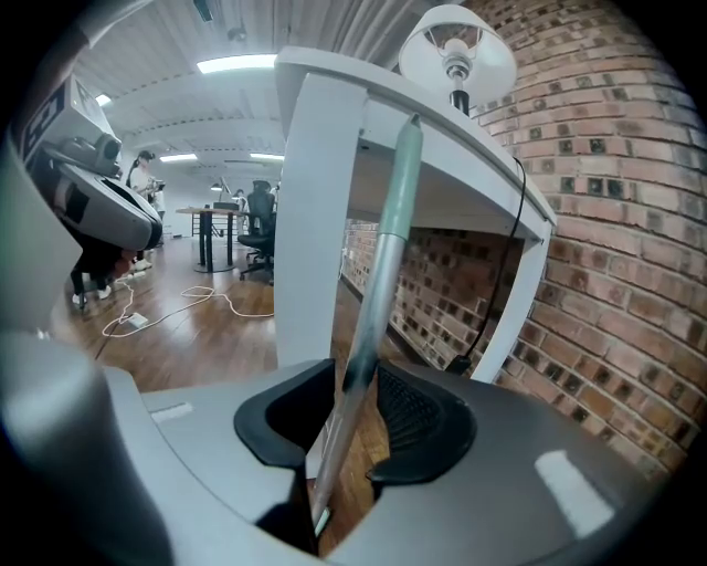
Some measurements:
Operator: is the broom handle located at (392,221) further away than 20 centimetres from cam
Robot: no
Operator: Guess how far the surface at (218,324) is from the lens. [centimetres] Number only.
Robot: 83.1
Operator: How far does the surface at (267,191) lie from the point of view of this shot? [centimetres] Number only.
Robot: 209.1
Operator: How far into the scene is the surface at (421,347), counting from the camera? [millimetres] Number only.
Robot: 759
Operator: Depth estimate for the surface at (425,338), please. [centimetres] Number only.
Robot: 73.5
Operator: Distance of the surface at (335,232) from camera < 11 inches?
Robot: yes
